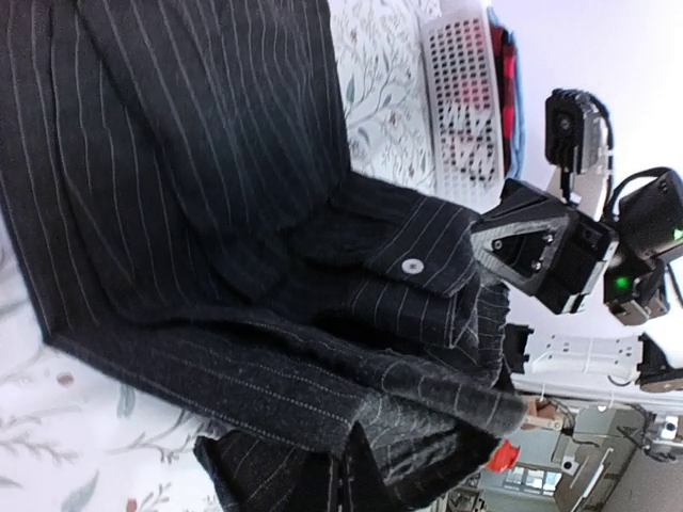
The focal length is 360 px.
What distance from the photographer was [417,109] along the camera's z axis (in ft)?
1.457

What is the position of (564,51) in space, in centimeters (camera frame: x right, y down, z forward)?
(41.8, -36.9, 51.4)

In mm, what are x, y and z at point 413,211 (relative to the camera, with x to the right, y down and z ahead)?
(48, -25, 228)

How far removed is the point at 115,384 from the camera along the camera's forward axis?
14.2 cm

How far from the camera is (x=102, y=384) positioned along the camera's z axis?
13.6 cm

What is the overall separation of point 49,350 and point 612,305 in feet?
1.331

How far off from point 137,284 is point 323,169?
15.2cm

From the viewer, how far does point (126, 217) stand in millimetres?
137

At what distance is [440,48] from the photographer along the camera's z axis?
42.6cm

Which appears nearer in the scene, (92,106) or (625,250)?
(92,106)

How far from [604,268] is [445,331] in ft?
0.461

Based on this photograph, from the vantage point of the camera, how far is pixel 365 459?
7.1 cm

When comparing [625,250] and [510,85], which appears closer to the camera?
[625,250]

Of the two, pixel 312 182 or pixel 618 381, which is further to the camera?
pixel 618 381

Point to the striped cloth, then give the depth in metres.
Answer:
[213,160], 0.162 metres

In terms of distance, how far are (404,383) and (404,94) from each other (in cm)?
37.6

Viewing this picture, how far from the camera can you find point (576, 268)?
210 mm

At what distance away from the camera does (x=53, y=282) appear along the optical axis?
0.111 m
